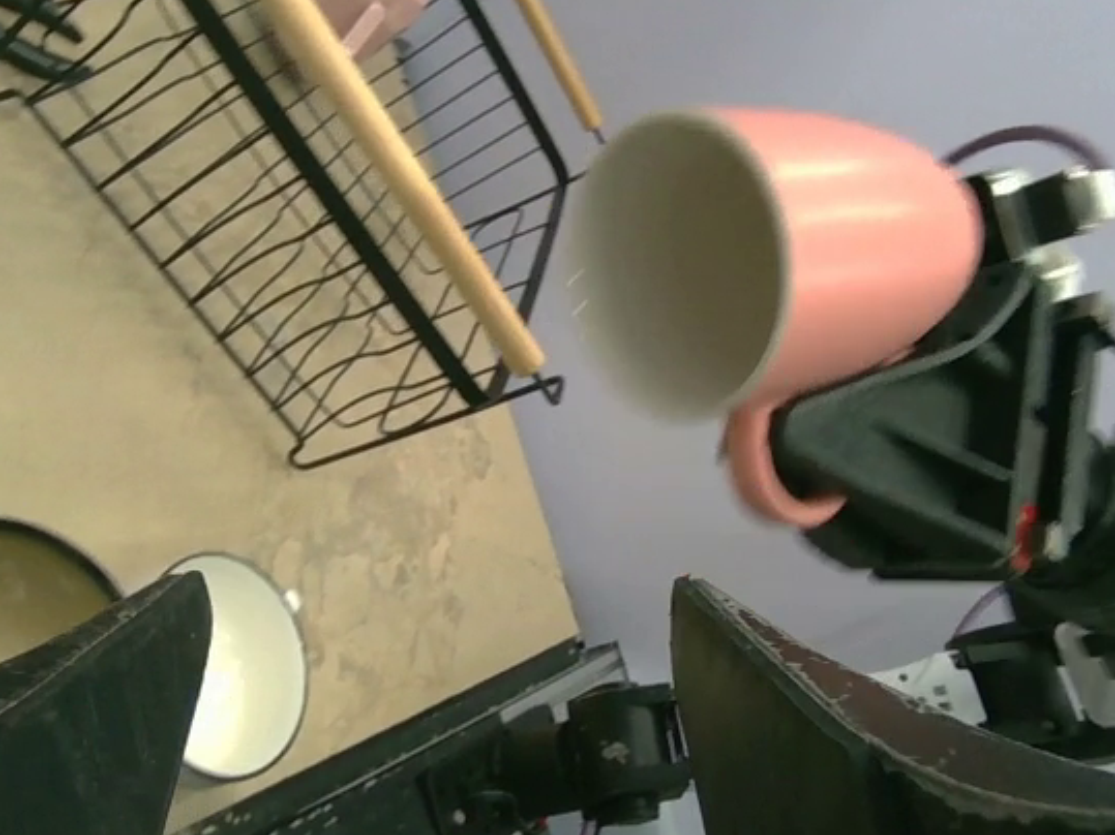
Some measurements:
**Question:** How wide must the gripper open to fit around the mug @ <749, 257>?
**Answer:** Approx. 0.097 m.

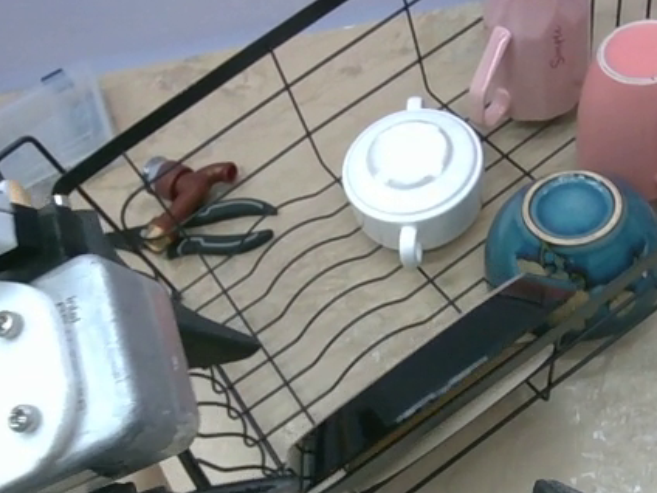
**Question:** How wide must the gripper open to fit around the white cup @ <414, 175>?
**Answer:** Approx. 0.108 m.

